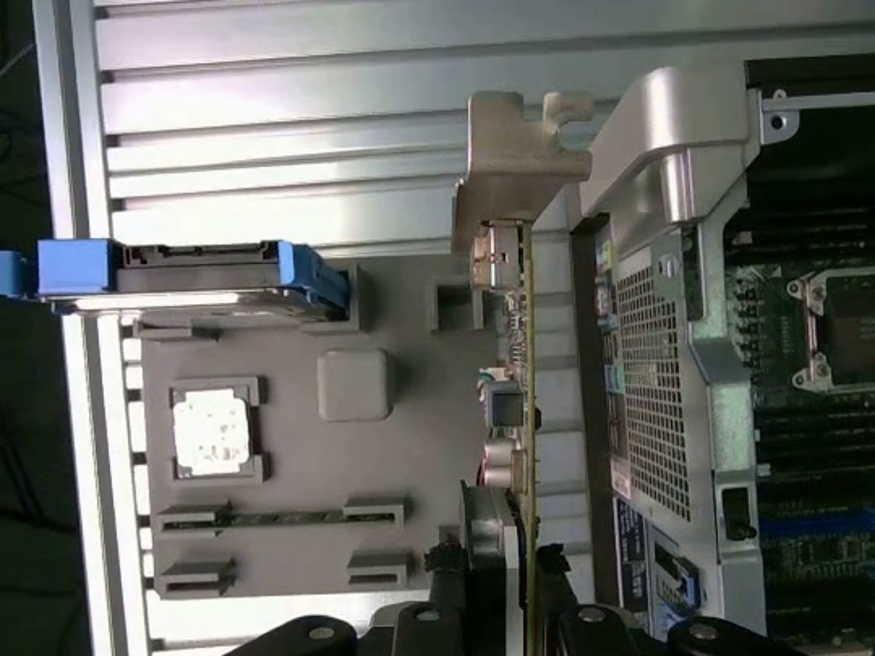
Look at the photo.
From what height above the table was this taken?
It's 398 millimetres up.
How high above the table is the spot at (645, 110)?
It's 153 millimetres up.
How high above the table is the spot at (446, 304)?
It's 21 millimetres up.
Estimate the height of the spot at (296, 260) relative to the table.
Its height is 160 millimetres.
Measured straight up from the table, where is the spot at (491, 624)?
It's 263 millimetres up.
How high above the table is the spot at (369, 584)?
It's 19 millimetres up.
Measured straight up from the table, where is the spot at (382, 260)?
Its height is 0 millimetres.
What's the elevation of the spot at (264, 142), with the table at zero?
Its height is 0 millimetres.
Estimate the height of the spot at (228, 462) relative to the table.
Its height is 20 millimetres.
